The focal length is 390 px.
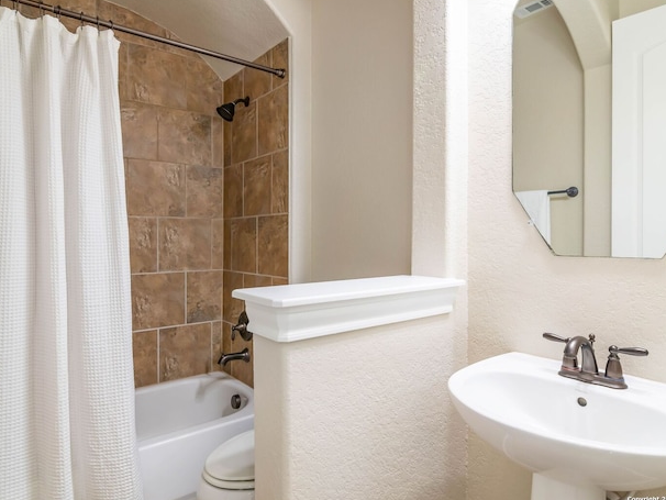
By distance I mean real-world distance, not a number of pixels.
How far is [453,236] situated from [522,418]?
0.54 meters

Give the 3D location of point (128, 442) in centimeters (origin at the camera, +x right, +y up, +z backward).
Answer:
(-65, -61, -123)

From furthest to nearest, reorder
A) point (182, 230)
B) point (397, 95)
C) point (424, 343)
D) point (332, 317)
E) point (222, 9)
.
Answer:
point (182, 230) > point (222, 9) > point (397, 95) > point (424, 343) > point (332, 317)

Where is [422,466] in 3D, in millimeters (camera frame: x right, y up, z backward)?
(265, -641, -1163)

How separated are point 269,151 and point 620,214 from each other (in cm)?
154

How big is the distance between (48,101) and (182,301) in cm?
138

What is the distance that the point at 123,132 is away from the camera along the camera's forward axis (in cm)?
209

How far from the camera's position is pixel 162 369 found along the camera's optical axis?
2231mm

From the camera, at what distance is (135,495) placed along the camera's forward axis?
4.08 ft

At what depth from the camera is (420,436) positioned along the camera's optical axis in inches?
45.4

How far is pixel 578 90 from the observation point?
3.46 ft

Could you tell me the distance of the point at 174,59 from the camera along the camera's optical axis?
224 centimetres

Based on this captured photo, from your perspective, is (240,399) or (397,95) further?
(240,399)

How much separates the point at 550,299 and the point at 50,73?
163 centimetres

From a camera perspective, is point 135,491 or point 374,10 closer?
point 135,491

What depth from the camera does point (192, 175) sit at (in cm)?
235

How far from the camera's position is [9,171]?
3.59ft

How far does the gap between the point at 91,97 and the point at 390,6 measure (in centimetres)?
115

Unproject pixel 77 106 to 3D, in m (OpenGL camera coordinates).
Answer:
(-0.81, 0.46, -1.22)

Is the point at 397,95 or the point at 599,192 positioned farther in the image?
the point at 397,95

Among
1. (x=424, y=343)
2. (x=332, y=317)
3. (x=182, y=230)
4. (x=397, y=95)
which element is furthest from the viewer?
(x=182, y=230)

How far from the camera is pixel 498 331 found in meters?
1.24

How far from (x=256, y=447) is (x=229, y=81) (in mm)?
2124
